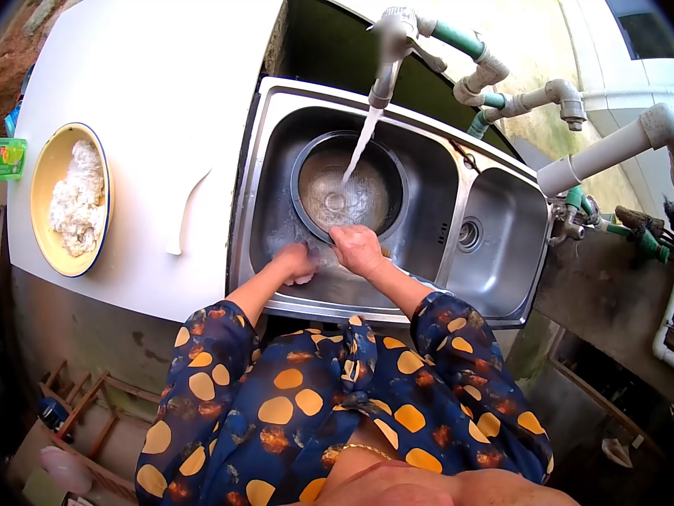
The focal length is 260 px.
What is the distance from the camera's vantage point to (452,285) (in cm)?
73.3

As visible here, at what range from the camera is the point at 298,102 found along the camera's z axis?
39.0 cm

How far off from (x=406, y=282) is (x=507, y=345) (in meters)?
1.73

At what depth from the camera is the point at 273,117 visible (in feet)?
1.29

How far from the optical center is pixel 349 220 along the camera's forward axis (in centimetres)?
62.0

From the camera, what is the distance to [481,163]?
1.565 ft

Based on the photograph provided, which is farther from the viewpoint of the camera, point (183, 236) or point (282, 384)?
point (183, 236)

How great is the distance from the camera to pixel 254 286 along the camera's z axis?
39.2cm

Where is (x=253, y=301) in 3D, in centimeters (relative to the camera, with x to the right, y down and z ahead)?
(-12.7, 7.4, 37.7)

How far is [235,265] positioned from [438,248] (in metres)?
0.41

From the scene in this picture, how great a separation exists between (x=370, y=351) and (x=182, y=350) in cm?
22.7

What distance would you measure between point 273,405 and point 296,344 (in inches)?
4.05

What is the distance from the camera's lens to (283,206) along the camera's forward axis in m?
0.61

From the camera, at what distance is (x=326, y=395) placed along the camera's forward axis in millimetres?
231

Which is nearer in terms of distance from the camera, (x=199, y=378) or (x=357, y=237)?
(x=199, y=378)

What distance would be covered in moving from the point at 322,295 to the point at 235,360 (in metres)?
0.33

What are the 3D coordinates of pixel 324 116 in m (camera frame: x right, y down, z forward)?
(-0.037, -0.403, 0.692)

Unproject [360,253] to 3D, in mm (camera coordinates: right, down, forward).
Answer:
(40, 1, 430)

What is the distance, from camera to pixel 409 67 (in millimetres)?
527

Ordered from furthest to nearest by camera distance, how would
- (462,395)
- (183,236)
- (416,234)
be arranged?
1. (416,234)
2. (183,236)
3. (462,395)

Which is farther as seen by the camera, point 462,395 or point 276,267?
point 276,267

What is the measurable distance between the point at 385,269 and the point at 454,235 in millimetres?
197

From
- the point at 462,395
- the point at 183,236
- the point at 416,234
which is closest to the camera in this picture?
the point at 462,395
